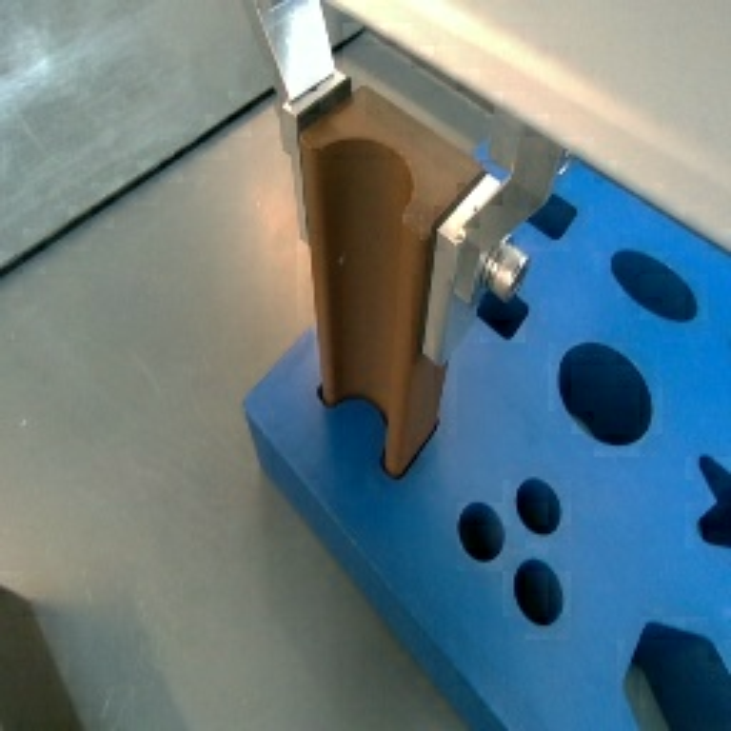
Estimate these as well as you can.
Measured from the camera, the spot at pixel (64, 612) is 211 mm away.
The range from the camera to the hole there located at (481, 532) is 194 mm.
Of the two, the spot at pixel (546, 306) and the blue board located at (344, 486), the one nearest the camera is the blue board located at (344, 486).
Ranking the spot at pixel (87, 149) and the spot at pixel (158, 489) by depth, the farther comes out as the spot at pixel (87, 149).
